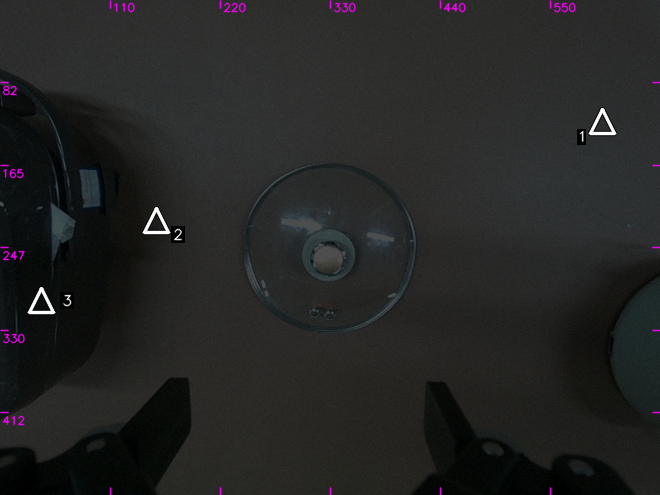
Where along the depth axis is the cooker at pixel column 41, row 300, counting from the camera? 413 mm
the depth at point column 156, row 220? 562 mm
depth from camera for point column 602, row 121 535 mm
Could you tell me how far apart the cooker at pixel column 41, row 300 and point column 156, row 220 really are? 185 mm
